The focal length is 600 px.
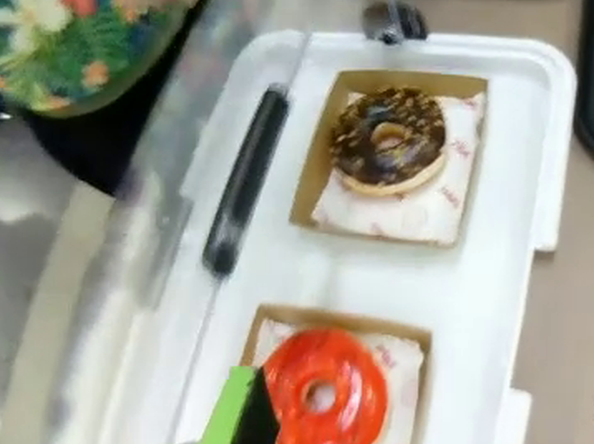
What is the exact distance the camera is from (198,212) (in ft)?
0.990

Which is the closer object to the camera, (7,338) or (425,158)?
(425,158)

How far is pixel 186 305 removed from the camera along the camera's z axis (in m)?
0.283

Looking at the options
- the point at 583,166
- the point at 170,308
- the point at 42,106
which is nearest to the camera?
the point at 170,308

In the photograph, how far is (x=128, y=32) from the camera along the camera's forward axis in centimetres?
62.6

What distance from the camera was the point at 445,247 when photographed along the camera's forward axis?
43.5 centimetres

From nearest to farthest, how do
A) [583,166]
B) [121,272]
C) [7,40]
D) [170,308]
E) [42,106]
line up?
[170,308] → [121,272] → [583,166] → [7,40] → [42,106]

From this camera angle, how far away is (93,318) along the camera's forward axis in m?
0.331

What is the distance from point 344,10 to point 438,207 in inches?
9.35

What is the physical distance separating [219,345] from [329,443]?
0.424ft

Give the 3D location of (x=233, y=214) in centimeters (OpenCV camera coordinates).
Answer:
(-2.9, -0.3, 26.6)

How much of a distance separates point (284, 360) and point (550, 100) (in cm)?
28.6

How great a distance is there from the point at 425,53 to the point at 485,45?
52 mm

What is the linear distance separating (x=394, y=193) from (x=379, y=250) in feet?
0.150

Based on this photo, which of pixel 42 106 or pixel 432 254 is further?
pixel 42 106

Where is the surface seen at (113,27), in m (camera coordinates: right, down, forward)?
(-0.203, -0.206, 0.609)

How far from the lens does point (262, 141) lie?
11.00 inches

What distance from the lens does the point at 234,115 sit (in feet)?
1.035

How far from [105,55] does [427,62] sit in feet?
1.157

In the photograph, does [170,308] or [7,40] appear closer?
[170,308]

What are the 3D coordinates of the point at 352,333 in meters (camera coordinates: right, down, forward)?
(0.038, 0.080, 0.421)

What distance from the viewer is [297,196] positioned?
464mm

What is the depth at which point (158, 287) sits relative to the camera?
0.300m
